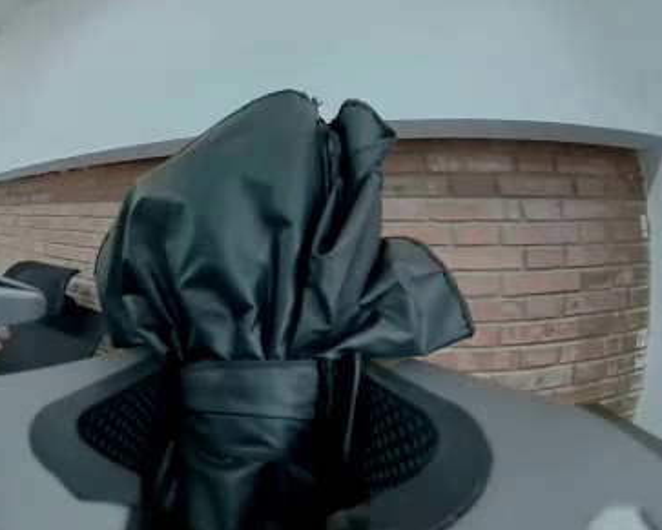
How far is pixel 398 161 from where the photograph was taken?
2.171ft

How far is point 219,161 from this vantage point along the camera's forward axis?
3.31 inches

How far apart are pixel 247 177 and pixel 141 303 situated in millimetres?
60

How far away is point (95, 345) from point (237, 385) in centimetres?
85.6

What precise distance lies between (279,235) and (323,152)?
0.035m

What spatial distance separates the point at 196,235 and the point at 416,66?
642mm

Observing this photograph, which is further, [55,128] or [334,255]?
[55,128]

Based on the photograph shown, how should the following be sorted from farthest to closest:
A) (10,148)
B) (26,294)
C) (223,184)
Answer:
1. (10,148)
2. (26,294)
3. (223,184)

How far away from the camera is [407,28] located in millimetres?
506

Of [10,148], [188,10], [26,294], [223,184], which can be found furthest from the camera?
[10,148]

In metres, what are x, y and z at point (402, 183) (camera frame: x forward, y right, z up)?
(0.663, 0.178, 0.193)

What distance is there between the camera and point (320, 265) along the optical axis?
0.305ft

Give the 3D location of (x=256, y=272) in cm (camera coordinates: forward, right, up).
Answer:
(8.9, -2.4, -0.3)

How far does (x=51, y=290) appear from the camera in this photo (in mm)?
562

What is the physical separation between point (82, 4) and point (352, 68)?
1461 mm

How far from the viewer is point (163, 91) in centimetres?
56.0

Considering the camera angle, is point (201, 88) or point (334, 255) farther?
point (201, 88)

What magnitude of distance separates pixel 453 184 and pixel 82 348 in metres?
1.106

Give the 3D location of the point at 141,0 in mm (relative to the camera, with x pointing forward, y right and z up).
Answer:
(563, -654, 975)

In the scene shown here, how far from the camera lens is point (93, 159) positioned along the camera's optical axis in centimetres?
64.1

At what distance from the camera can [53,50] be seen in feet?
2.008

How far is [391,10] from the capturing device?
0.504 metres

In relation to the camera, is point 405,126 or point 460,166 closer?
point 405,126
